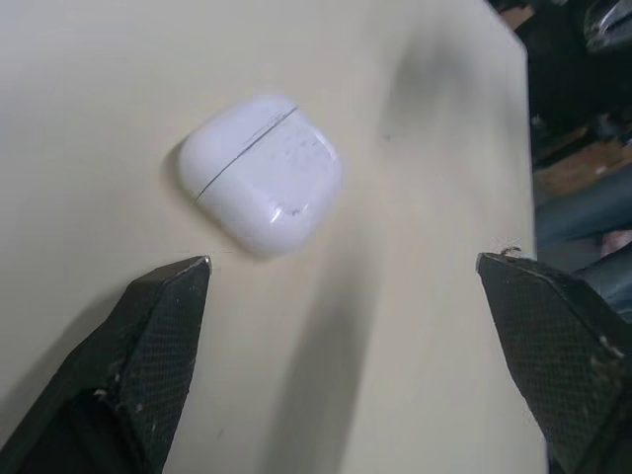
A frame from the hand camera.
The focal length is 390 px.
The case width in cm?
4.1
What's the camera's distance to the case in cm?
10.4
